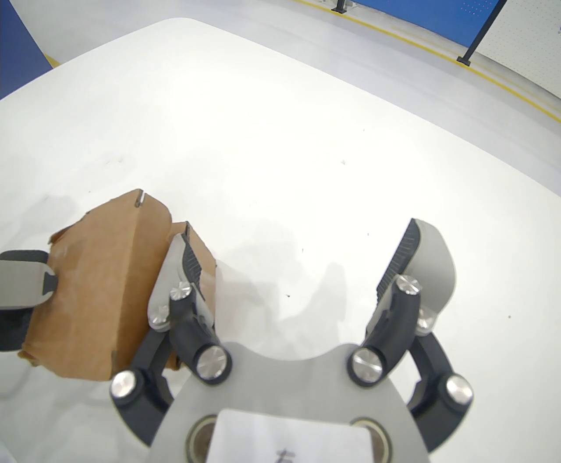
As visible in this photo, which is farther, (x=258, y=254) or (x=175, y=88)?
(x=175, y=88)

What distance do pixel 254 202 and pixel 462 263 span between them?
0.241 metres

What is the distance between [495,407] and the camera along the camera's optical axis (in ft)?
0.542

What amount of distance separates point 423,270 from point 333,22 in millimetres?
3005

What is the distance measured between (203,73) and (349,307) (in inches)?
16.47

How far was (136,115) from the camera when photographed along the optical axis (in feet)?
0.941

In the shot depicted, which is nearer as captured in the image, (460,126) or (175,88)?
(175,88)

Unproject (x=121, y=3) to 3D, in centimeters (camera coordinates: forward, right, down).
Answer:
(209.0, -188.2, -246.9)

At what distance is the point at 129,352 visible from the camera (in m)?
0.084

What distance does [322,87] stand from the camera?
1.190 feet

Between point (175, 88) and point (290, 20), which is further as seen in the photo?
point (290, 20)

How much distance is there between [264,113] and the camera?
314mm

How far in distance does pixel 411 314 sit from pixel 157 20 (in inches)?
119.07

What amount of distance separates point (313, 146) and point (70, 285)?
0.278 meters

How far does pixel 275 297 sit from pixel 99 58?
523 mm

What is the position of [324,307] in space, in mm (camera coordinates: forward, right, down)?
(193, 35, 79)

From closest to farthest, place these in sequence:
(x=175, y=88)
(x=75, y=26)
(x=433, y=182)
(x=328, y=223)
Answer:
1. (x=328, y=223)
2. (x=433, y=182)
3. (x=175, y=88)
4. (x=75, y=26)

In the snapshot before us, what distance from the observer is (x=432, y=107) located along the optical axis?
5.053 ft

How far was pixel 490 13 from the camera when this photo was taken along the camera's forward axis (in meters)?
1.593

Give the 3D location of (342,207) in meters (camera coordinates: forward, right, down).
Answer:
(0.248, 0.067, -0.016)

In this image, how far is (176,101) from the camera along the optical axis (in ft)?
1.011

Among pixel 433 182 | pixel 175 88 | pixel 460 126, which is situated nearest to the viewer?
pixel 433 182

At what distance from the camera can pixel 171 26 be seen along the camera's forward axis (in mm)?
424
